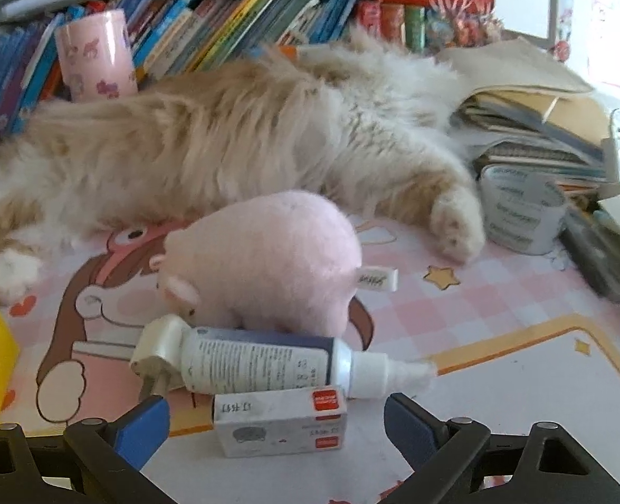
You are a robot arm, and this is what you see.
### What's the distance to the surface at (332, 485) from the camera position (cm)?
14.5

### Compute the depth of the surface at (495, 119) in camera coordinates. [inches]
13.7

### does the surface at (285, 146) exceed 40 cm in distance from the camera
No.

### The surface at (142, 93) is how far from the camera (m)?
0.325

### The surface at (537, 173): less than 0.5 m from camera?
Yes.

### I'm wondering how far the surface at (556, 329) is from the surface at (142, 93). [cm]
38.6

